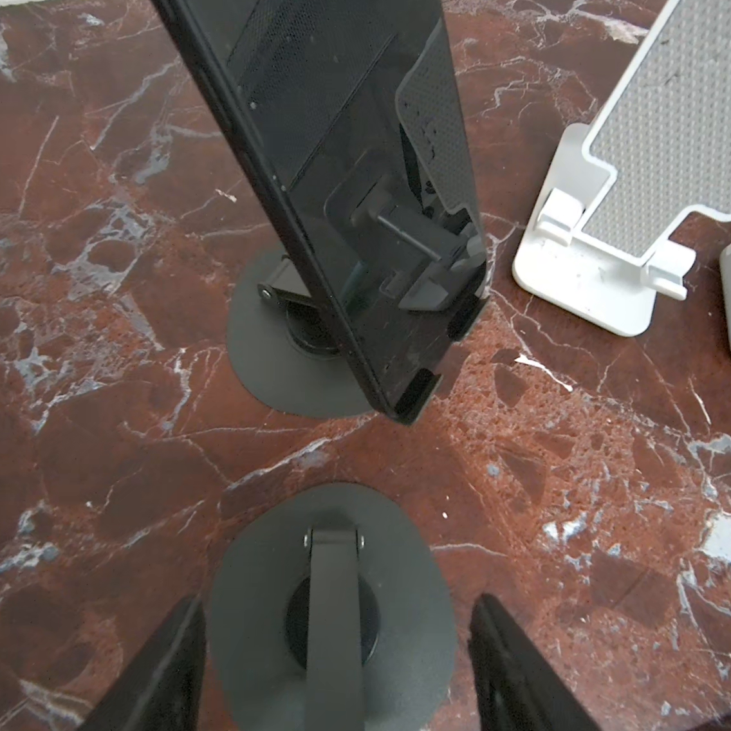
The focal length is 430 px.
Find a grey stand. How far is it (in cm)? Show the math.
Position in the image: (301, 380)
Edges: (239, 279), (321, 418)
Size in pixels = sqrt((321 - 239)^2 + (418 - 279)^2) = 161 px
Actual size: about 7.0 cm
Depth = focal length * actual size / size in pixels = 430 * 7.0 / 161 = 18.7 cm
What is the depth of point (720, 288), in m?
0.216
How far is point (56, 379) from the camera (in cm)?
17.4
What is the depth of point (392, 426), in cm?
17.9
